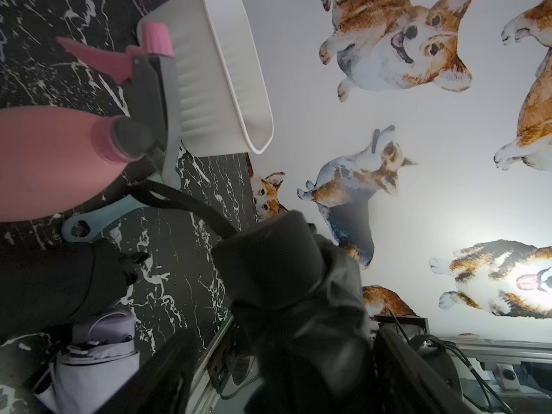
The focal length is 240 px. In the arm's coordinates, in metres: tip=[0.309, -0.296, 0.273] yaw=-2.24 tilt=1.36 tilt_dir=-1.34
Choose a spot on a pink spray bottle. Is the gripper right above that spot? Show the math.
Pink spray bottle: pixel (38, 157)
Spot straight below the gripper: (286, 340)
Offset right in the image: about -0.032 m
Offset up in the image: about 0.097 m
Image right, in the arm's axes = (cos(yaw), sin(yaw)) = (cos(-2.24), sin(-2.24)) = (-0.620, -0.784)
Image up, in the arm's axes = (-sin(yaw), cos(yaw)) = (0.784, -0.620)
Move = offset right * image right + offset up * image up = -0.032 * (-0.620, -0.784) + 0.097 * (0.784, -0.620) = (0.096, -0.035) m
Target = tip + move = (0.309, -0.296) + (0.096, -0.035) = (0.405, -0.331) m
Distance to move = sqrt(0.096^2 + (-0.035)^2) = 0.102 m
Lined up (within 0.02 m)? 0.102 >= 0.02, so no
